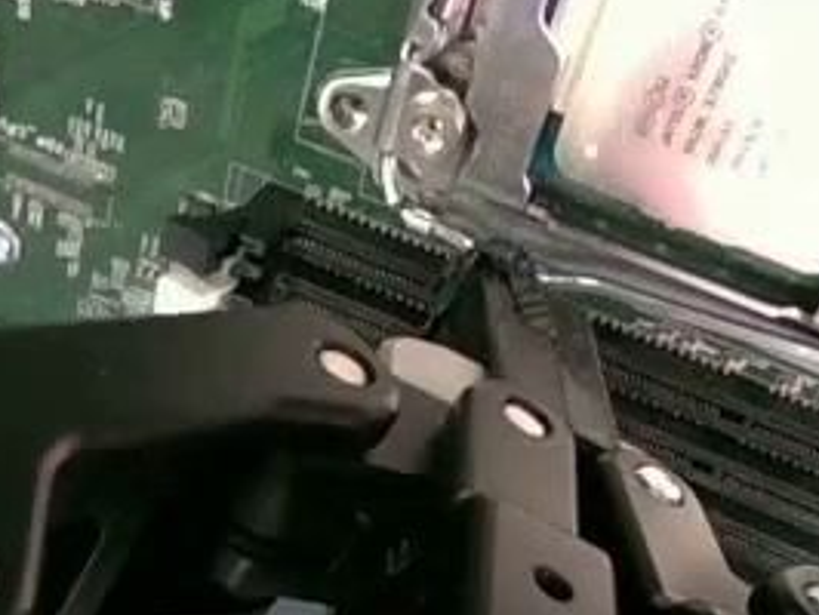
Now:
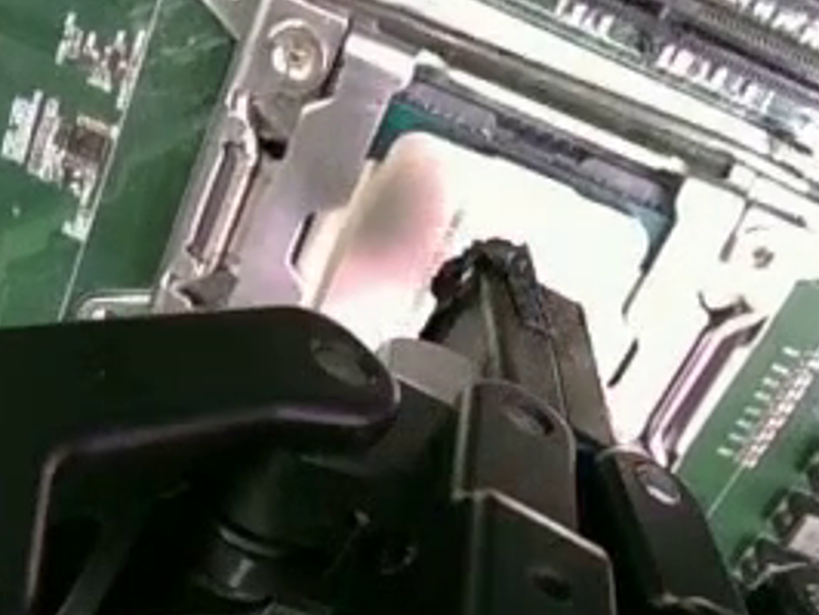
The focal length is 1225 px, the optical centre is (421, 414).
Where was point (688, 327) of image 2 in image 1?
out of view
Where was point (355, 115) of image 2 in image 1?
out of view
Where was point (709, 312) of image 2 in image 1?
out of view
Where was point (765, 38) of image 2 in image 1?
out of view
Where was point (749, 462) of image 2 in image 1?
out of view
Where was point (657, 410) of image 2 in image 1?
out of view
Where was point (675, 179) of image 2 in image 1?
out of view
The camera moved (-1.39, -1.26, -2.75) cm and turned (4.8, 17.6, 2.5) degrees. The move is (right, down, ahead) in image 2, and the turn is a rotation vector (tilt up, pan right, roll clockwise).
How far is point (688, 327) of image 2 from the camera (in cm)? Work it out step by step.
In image 1: out of view, so can't triangulate
Depth by eye: about 17.9 cm
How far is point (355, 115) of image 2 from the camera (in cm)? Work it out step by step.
In image 1: out of view, so can't triangulate
Depth by eye: about 16.3 cm
